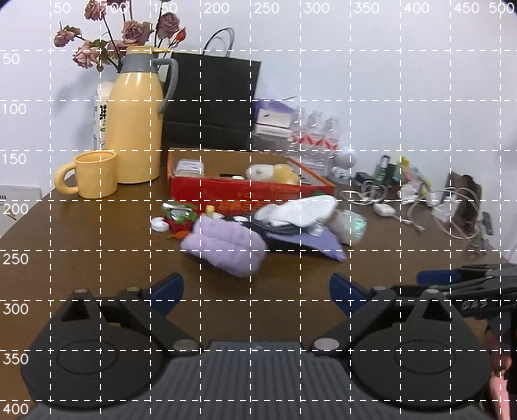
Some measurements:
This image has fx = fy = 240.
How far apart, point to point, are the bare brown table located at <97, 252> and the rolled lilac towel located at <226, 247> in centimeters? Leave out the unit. 18.1
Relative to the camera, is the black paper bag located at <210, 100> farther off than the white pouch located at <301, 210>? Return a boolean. True
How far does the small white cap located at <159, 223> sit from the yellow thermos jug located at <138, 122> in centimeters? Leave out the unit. 23.7
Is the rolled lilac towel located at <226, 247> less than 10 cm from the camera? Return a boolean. False
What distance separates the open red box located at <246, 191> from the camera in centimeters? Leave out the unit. 41.1
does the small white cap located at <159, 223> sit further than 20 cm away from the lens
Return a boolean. True
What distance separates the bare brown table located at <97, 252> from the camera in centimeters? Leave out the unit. 27.1
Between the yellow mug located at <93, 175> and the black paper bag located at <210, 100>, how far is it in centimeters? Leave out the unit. 35.3
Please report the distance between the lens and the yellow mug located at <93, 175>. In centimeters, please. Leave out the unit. 37.3
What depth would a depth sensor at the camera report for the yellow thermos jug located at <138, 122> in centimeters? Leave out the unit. 42.6
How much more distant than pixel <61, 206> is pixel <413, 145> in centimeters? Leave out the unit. 49.9
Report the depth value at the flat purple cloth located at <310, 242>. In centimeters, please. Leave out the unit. 34.2
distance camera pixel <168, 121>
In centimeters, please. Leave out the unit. 57.9
